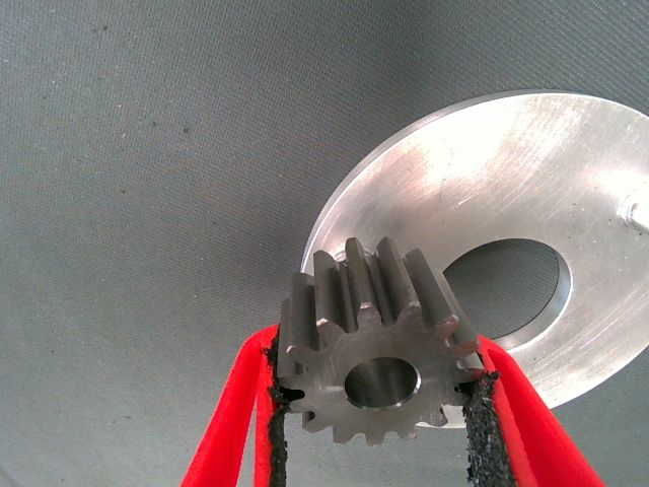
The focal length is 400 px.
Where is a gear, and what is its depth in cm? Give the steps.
Position in the image: (379, 342)
Edge pixels: (278, 379), (459, 306)
Size in pixels = √((459 − 278)² + (379 − 306)²) = 195 px
True size ≈ 3.8 cm
Depth = focal length × true size / size in pixels = 400 × 3.8 / 195 = 7.8 cm
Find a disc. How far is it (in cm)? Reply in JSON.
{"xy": [546, 167], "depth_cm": 11.2}
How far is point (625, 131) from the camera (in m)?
0.108
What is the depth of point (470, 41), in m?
0.101
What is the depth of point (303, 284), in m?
0.086
